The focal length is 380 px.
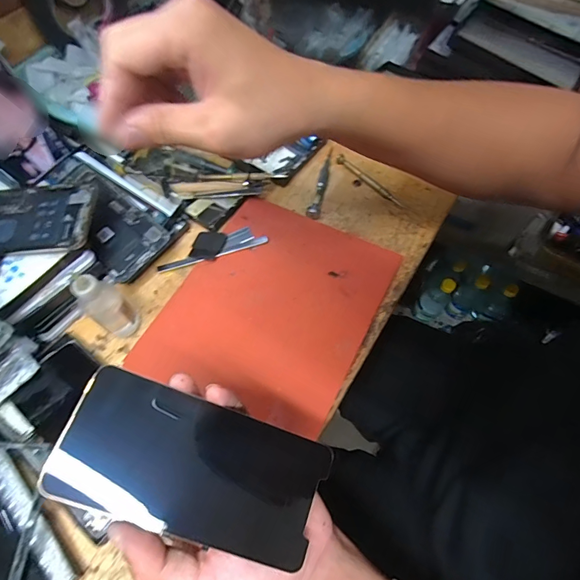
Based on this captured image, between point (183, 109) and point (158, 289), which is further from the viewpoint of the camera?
point (158, 289)

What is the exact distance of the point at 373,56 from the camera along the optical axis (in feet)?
2.16

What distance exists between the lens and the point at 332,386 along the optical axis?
36.7cm

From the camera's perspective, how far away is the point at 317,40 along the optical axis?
74.8cm

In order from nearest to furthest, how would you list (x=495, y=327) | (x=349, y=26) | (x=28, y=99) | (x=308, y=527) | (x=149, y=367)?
(x=308, y=527) < (x=149, y=367) < (x=28, y=99) < (x=349, y=26) < (x=495, y=327)

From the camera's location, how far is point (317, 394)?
363 millimetres

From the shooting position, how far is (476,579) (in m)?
0.32

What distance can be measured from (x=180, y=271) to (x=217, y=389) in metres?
0.23

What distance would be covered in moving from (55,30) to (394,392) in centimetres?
62.6

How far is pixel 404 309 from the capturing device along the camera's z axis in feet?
3.33

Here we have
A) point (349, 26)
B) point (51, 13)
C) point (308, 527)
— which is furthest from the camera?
point (349, 26)

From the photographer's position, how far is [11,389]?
0.34 m

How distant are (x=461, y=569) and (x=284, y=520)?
8.84 inches

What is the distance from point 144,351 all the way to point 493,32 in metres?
0.61

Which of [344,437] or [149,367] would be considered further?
[344,437]

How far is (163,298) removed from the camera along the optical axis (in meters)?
0.42

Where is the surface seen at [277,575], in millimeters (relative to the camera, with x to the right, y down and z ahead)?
(-7, 161, 213)

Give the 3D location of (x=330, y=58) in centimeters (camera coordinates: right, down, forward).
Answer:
(7.8, -45.0, 73.9)

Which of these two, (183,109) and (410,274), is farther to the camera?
(410,274)

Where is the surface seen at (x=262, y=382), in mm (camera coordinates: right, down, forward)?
(-27, 89, 367)

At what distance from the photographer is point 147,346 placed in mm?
382

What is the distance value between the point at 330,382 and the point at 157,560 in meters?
0.21

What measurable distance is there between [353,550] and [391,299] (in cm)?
23.6
